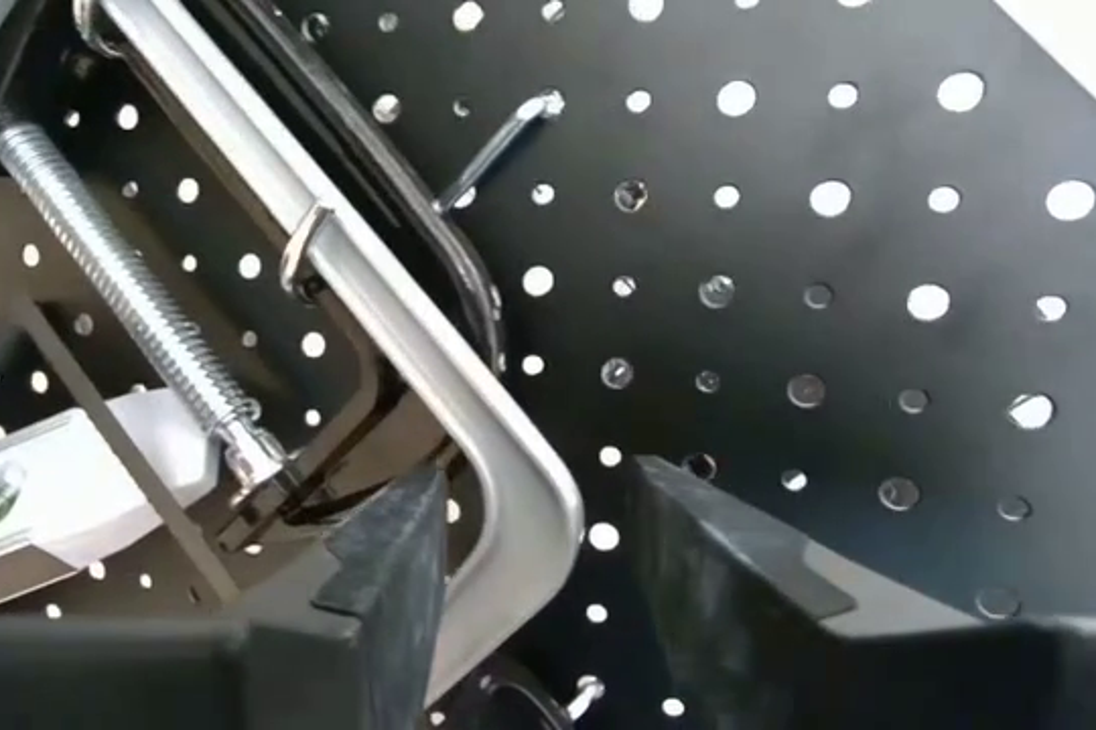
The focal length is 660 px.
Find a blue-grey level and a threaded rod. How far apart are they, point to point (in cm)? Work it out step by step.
Blue-grey level: at (3, 497), depth ~ 14.1 cm
Threaded rod: at (124, 284), depth ~ 14.3 cm
Offset across the image ~ 5.3 cm
Depth offset = 14.3 - 14.1 = 0.2 cm
Total distance = sqrt(offset across the image**2 + depth offset**2) = sqrt(5.3**2 + 0.2**2) = 5.3 cm
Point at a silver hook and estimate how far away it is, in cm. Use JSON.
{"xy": [500, 140], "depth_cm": 13.4}
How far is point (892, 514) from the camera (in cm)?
12.1
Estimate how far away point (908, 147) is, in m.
0.115
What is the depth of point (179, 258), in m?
0.163
